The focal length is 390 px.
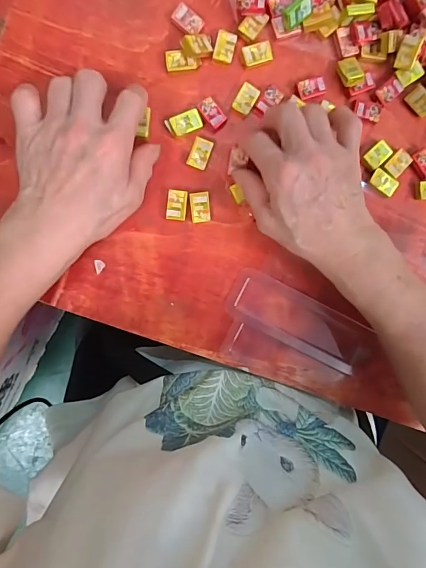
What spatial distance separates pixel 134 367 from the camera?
39.0 centimetres

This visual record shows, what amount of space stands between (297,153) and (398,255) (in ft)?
0.36

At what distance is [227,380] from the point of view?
34.8cm

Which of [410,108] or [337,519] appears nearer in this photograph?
[337,519]

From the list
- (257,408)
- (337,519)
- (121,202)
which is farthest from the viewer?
(257,408)

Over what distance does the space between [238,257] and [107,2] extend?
0.24 m

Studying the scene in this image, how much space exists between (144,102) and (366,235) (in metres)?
0.19

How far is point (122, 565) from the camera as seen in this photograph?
183 mm

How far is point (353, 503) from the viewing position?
23.7 cm

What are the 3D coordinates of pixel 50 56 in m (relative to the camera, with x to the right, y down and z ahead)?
(-0.136, -0.190, 0.324)

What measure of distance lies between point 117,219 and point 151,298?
0.09 metres

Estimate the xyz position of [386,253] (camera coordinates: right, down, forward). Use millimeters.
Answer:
(131, -23, 294)

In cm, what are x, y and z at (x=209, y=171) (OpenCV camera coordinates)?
(-0.3, -10.0, 34.4)

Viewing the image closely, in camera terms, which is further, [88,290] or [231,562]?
[88,290]

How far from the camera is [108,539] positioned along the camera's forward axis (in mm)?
194

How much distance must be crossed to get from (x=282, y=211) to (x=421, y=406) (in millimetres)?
188

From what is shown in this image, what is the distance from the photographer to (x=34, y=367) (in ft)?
3.17

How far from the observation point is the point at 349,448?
313 mm

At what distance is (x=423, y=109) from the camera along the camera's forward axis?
0.35 meters

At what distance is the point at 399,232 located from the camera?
1.217 ft

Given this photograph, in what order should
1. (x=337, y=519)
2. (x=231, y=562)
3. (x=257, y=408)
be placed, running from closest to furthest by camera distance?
1. (x=231, y=562)
2. (x=337, y=519)
3. (x=257, y=408)

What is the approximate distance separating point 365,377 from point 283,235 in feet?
0.55

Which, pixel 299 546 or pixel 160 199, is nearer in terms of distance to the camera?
pixel 299 546
